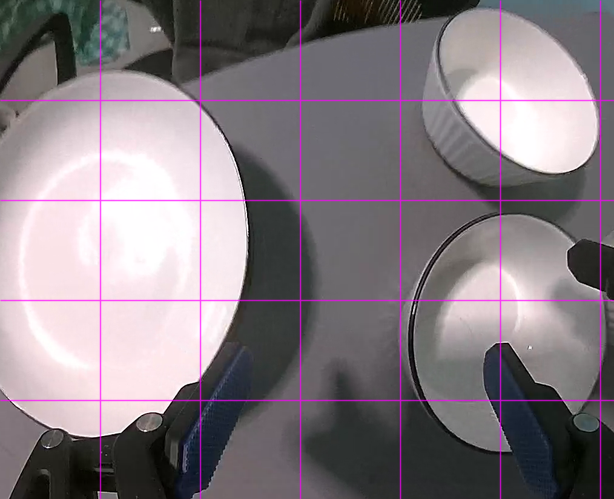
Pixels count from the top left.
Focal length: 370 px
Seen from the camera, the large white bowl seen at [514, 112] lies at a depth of 200 millimetres.
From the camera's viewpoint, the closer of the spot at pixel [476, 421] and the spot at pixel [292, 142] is the spot at pixel [476, 421].
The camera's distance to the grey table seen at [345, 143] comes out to 201 millimetres.
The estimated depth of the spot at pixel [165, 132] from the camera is 161 millimetres.
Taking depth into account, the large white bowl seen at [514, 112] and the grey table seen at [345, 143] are 115 millimetres apart.
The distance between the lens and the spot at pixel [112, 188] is 175 millimetres.
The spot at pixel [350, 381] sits 180 millimetres from the camera.
